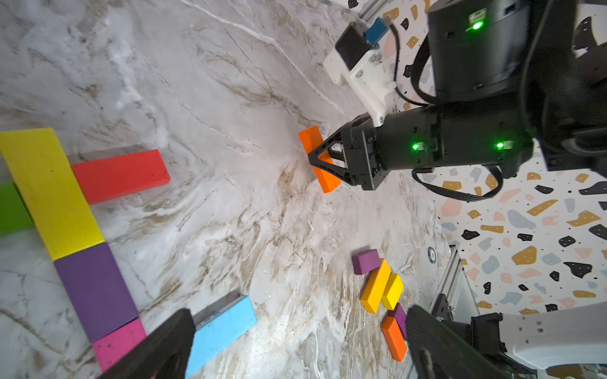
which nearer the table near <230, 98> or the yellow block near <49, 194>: yellow block
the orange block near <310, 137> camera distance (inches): 12
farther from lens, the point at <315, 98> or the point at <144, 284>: point at <315, 98>
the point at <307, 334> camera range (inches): 11
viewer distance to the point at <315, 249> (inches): 12
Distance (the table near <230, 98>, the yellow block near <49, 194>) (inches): 8
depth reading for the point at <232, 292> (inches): 9
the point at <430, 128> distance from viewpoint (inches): 7
